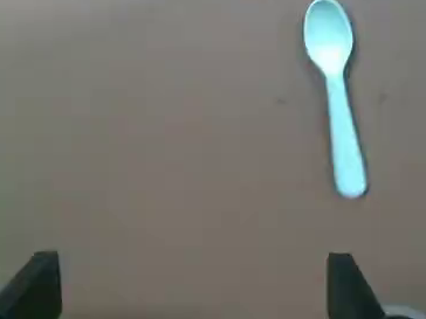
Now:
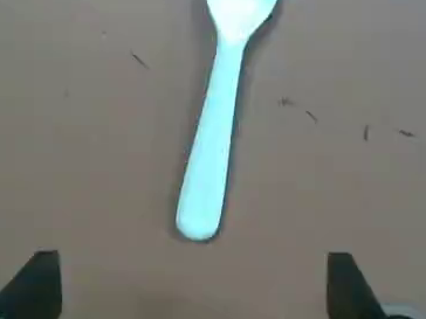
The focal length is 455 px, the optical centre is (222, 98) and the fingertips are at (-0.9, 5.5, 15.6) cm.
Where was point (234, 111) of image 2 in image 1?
[351, 113]
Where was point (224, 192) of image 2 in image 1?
[363, 164]
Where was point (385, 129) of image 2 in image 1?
out of view
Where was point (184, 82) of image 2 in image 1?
[309, 105]
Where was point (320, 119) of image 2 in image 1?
[409, 100]
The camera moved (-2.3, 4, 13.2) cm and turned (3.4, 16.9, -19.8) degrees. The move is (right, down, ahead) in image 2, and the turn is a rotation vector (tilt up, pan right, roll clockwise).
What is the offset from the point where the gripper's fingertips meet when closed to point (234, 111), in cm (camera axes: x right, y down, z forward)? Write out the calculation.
Same point in image 1: (351, 113)
Lens distortion: small
Corrected for the turn = (351, 113) rotated by (-3.4, -16.9, 19.8) degrees = (200, 158)
Disparity in y = 158 - 111 = 47 px
Pixels from centre = 158 - 98 = 60 px
Depth = (focal length × move down - pixels from centre × move ahead) / disparity = (455 × 4 - 60 × 13.2) / 47 = (1820 - 792) / 47 = 1028 / 47 = 21.9 cm
Right of the camera = (x - centre x) × depth / focal length = (234 - 222) × 21.9 / 455 = 0.6 cm
Down from the camera = (y - centre y) × depth / focal length = (111 - 98) × 21.9 / 455 = 0.6 cm
Offset = (right, down, depth) - fingertips = (0.6, 0.6, 21.9) - (-0.9, 5.5, 15.6) = (1.5, -4.9, 6.3) cm
If I closed now, would that point be between the fingertips? no
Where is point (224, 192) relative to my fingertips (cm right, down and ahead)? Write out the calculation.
Same point in image 1: (363, 164)
Lens distortion: small
Corrected for the turn = (363, 164) rotated by (-3.4, -16.9, 19.8) degrees = (194, 209)
Disparity in x = 194 - 224 = -30 px
Pixels from centre = 194 - 222 = -28 px
Depth = (focal length × move right - pixels from centre × move ahead) / disparity = (455 × (-2.3) - (-28) × 13.2) / (-30) = (-1046.5 - (-369.6)) / (-30) = -676.9 / (-30) = 22.6 cm
Right of the camera = (x - centre x) × depth / focal length = (224 - 222) × 22.6 / 455 = 0.1 cm
Down from the camera = (y - centre y) × depth / focal length = (192 - 98) × 22.6 / 455 = 4.7 cm
Offset = (right, down, depth) - fingertips = (0.1, 4.7, 22.6) - (-0.9, 5.5, 15.6) = (1.0, -0.8, 7.0) cm
If I closed now, would that point be between the fingertips? no
